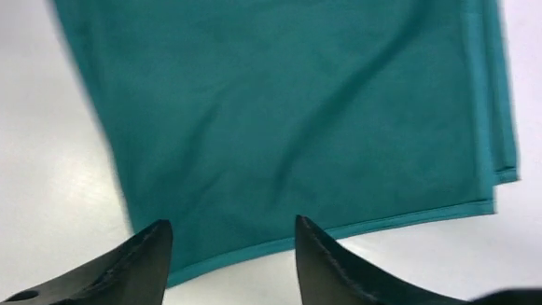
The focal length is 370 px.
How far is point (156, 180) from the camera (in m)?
0.231
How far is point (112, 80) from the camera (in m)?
0.224
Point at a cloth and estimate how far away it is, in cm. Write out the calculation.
Location: (327, 88)
Opposite edges: (99, 119), (505, 72)
Span in the image = sqrt((505 - 99)^2 + (119 - 72)^2) = 409 px
Physical span ≈ 25.6 cm
Distance from the camera = focal length * physical span / span in the image = 370 * 25.6 / 409 = 23.2 cm
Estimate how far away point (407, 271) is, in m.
0.249
